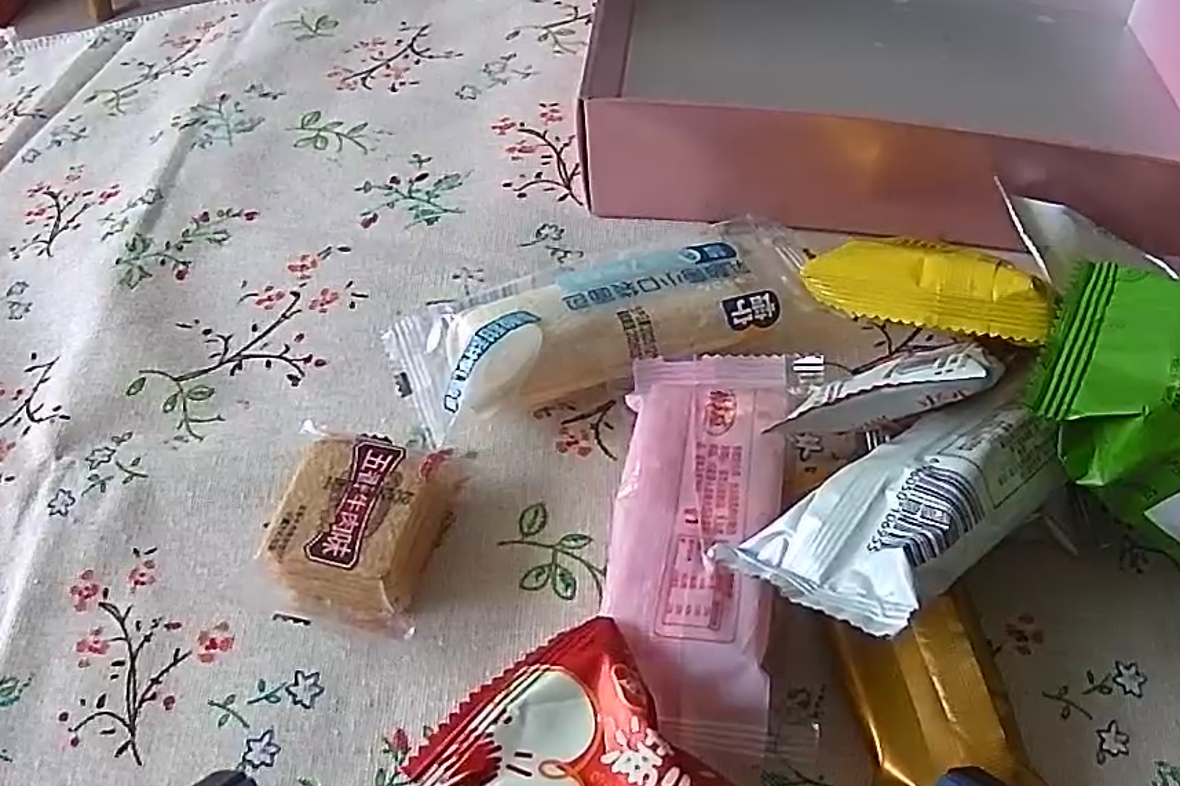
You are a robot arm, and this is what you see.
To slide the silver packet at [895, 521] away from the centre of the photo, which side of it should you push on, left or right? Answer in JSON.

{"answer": "left"}

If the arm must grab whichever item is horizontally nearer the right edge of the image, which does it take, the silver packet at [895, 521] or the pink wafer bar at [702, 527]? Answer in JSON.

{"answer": "the silver packet"}

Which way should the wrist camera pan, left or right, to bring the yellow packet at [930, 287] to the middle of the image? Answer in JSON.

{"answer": "right"}

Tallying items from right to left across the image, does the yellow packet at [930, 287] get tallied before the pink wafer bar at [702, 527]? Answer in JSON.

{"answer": "yes"}

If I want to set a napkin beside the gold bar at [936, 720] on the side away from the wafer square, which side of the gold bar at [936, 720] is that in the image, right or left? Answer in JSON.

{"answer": "right"}

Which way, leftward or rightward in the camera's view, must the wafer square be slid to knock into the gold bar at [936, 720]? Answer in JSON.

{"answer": "rightward"}

